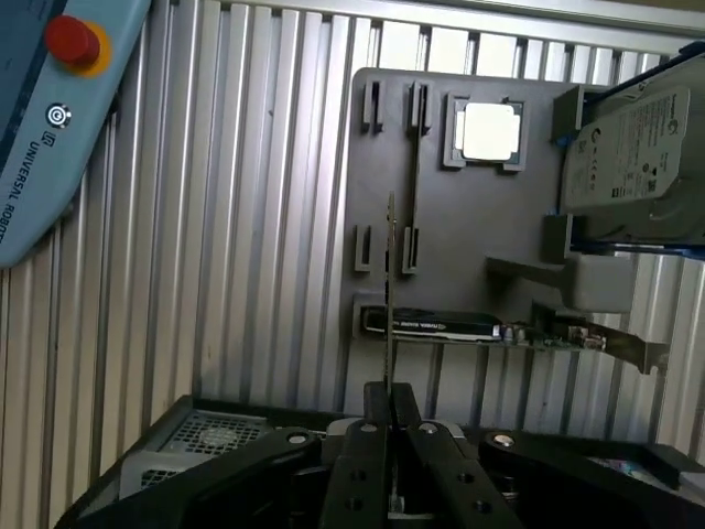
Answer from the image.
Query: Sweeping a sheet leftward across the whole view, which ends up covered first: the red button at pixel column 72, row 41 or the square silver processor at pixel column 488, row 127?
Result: the square silver processor
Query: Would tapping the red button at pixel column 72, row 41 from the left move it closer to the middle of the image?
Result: yes
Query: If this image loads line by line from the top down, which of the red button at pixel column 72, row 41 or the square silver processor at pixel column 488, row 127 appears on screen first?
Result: the red button
